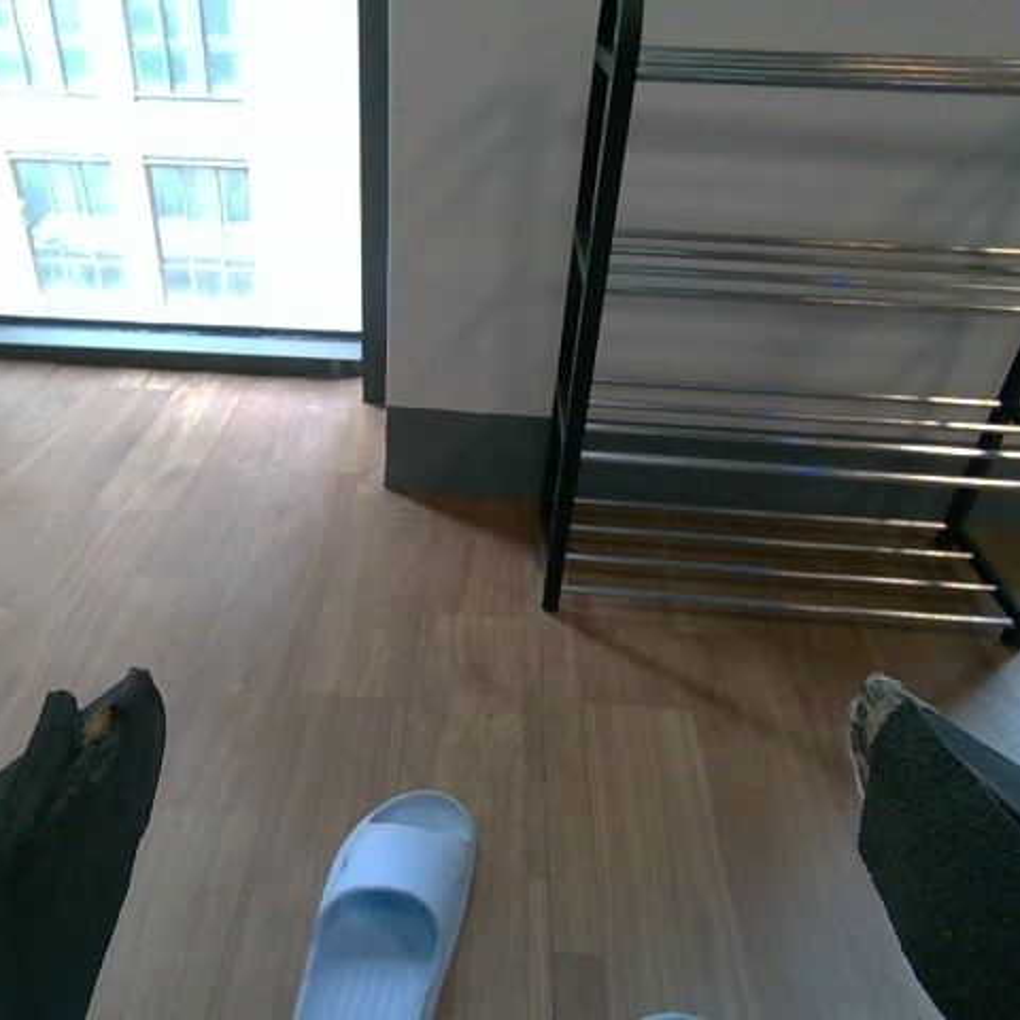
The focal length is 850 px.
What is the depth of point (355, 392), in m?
1.321
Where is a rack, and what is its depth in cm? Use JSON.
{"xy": [942, 447], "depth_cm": 91.8}
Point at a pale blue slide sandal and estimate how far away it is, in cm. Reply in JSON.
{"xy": [394, 902], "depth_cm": 58.8}
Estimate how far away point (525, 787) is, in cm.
69.0
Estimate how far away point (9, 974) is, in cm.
7.0
